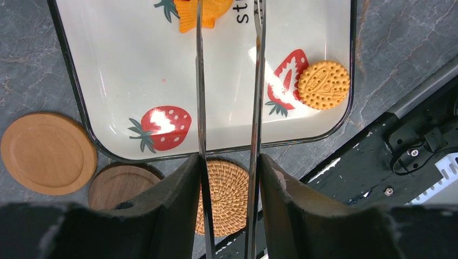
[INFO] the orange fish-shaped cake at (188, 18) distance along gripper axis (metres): 0.133
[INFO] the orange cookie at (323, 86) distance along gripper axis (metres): 0.095
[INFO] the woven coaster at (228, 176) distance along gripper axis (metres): 0.044
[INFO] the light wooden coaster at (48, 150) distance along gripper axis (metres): 0.054
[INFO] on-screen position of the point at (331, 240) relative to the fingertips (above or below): below
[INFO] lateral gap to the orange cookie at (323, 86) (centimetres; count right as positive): +9.1
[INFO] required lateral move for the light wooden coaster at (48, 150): left
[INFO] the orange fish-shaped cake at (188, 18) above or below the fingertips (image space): above
